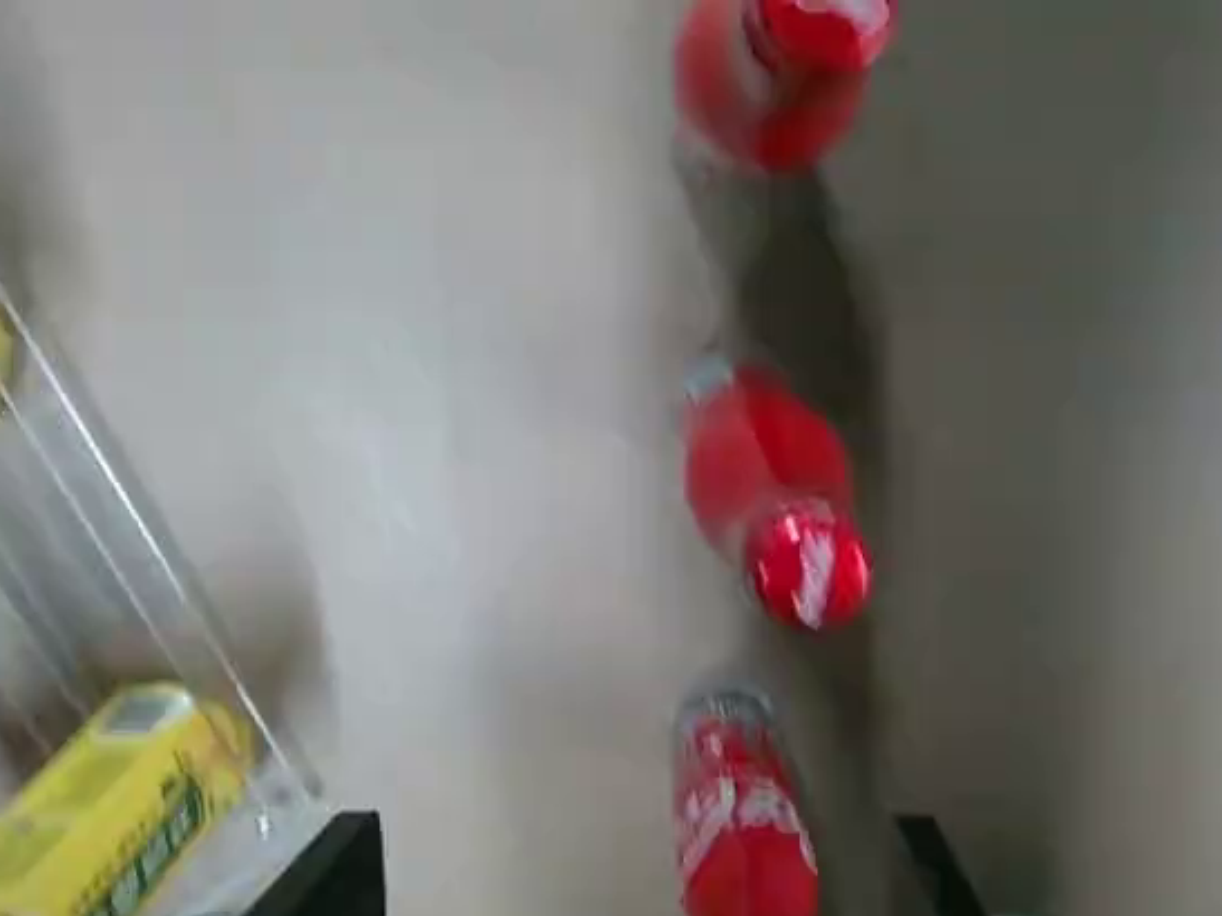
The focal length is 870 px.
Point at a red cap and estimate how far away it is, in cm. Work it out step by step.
Location: (805, 557)
Edge pixels: (783, 511), (834, 625)
Size in pixels = √((834 − 783)² + (625 − 511)²) = 125 px
True size ≈ 2.9 cm
Distance from the camera = focal length × true size ÷ size in pixels = 870 × 2.9 ÷ 125 = 20.2 cm
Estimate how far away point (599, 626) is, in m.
0.40
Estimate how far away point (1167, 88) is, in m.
0.33
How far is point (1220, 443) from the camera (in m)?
0.39
